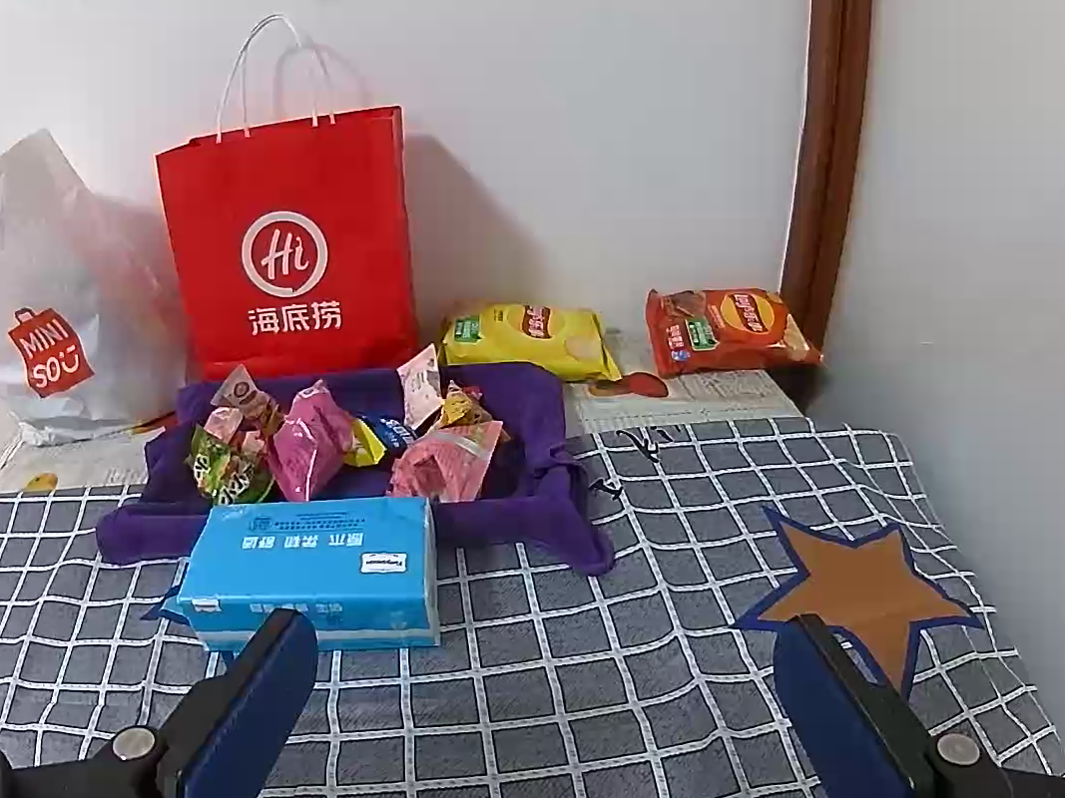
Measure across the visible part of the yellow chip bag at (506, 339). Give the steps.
Actual size ≈ 16.7 cm
Endpoints: (443, 334), (605, 347)
Apparent size = √((605 − 443)² + (347 − 334)²) = 163 px
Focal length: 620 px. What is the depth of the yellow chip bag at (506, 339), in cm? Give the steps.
Distance = focal length × actual size / apparent size = 620 × 16.7 / 163 = 63.5 cm
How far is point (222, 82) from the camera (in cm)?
49.0
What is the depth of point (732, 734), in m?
0.296
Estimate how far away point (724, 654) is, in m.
0.353
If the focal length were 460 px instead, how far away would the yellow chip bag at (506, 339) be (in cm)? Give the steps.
Distance = focal length × actual size / apparent size = 460 × 16.7 / 163 = 47.1 cm
